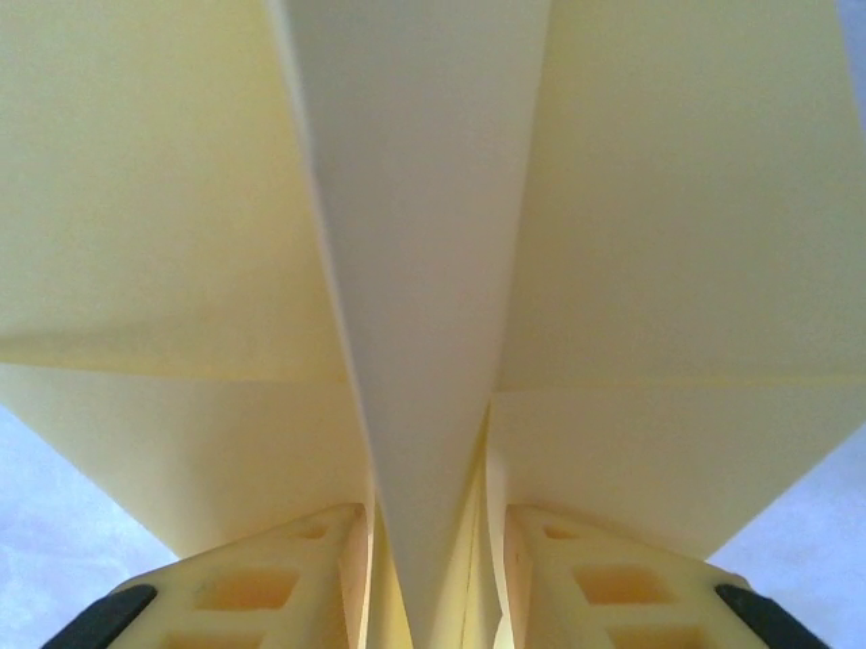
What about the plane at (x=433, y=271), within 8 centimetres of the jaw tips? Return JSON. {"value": true}
